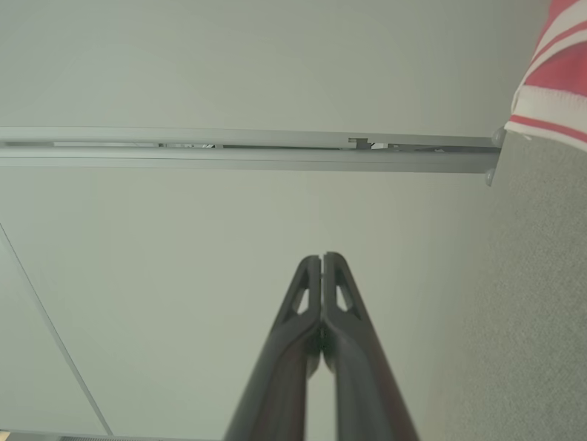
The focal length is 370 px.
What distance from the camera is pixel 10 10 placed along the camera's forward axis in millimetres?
628

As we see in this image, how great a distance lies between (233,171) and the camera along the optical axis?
28.43 inches

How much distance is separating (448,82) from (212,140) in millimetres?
431

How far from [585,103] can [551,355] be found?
179mm

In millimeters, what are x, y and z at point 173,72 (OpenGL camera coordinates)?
(-207, 256, -647)

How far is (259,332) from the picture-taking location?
932 millimetres

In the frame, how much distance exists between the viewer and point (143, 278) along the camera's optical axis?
35.03 inches

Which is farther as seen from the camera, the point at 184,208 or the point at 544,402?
the point at 184,208

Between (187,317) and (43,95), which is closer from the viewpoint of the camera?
(43,95)

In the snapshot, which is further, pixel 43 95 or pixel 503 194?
pixel 43 95

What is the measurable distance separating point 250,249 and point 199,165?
20.7 cm

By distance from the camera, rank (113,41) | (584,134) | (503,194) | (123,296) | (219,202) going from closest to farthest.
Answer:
1. (584,134)
2. (503,194)
3. (113,41)
4. (219,202)
5. (123,296)

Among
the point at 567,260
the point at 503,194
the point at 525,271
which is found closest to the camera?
the point at 567,260

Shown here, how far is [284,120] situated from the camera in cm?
66.5

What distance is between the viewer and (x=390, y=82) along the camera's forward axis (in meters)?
0.604

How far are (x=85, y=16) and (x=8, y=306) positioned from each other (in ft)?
2.609

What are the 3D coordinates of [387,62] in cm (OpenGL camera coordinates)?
(15.2, 25.8, -58.9)

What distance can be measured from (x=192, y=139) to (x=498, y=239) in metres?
0.561

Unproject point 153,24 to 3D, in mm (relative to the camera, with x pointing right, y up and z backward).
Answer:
(-229, 320, -613)

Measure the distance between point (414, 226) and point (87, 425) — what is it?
130.3 centimetres

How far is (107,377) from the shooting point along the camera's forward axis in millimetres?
1111

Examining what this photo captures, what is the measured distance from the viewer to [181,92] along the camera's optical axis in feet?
2.174

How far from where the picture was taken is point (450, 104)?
608 mm
